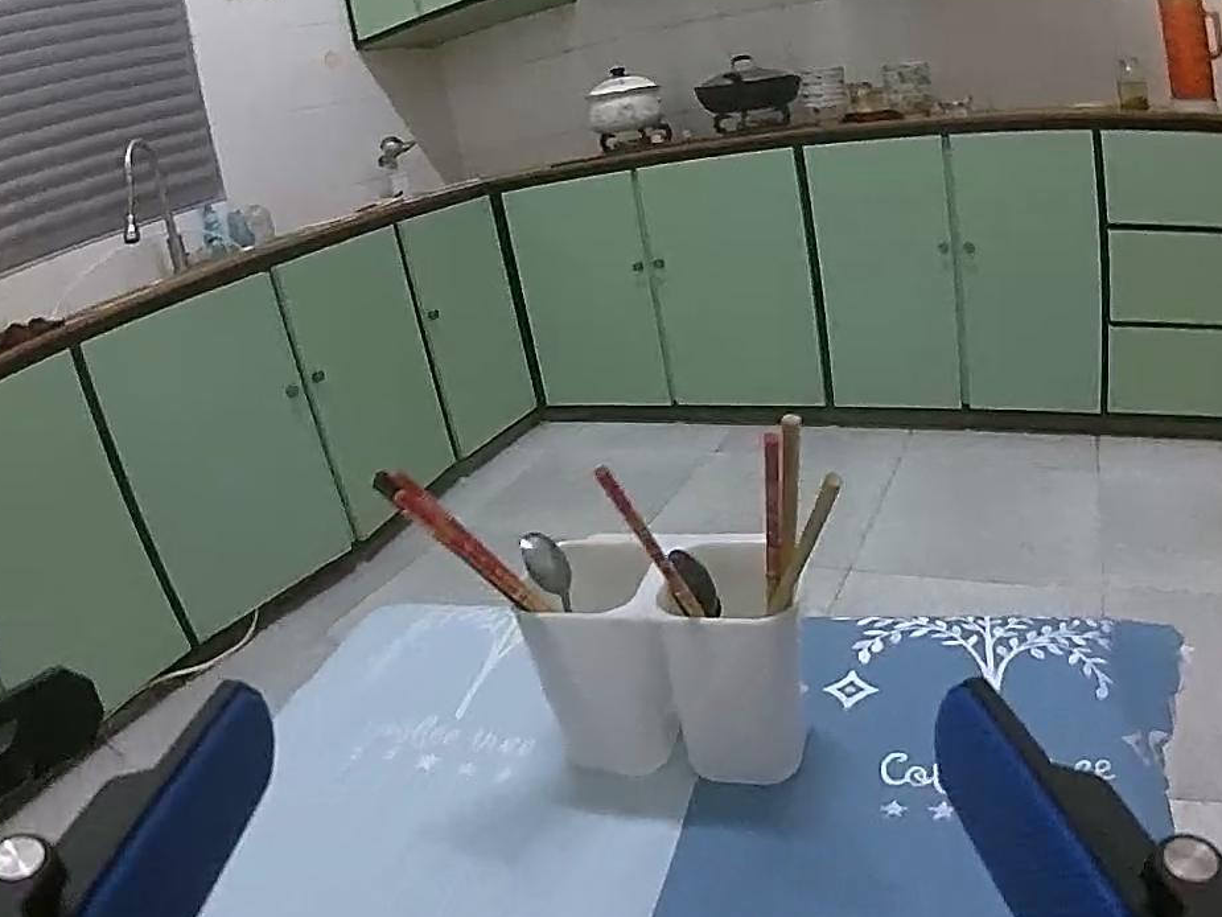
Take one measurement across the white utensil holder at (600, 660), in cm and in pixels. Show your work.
Actual size ≈ 13.8 cm
Opposite edges: (575, 539), (614, 771)
Size in the image = sqrt((614 - 575)^2 + (771 - 539)^2) = 235 px
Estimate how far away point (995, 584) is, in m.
1.348
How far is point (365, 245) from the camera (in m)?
1.903
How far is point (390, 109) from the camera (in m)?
2.623
